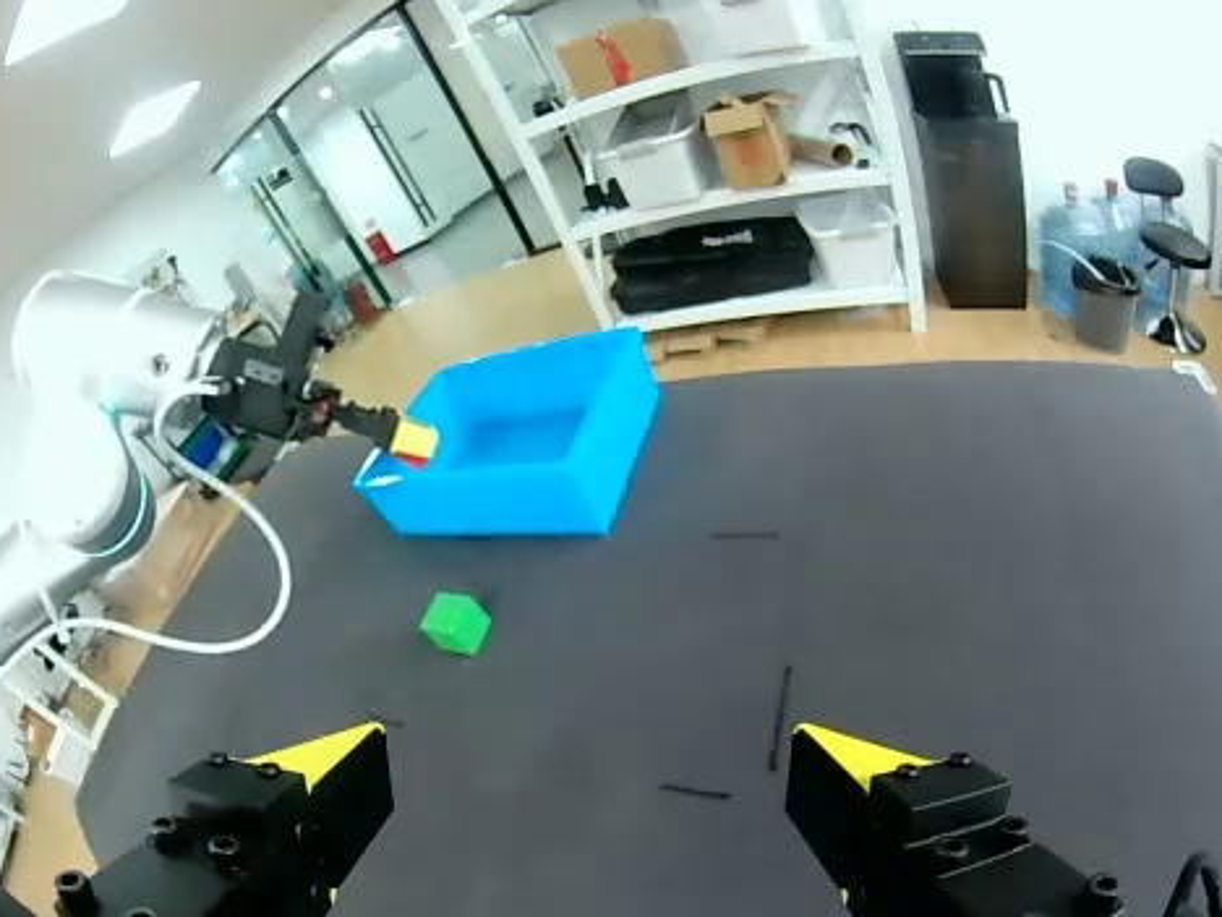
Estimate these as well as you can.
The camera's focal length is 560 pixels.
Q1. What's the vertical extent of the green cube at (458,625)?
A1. 27 mm.

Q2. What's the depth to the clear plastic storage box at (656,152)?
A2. 1305 mm.

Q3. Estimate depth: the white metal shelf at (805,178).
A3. 1260 mm.

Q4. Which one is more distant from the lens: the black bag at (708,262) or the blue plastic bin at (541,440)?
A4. The black bag.

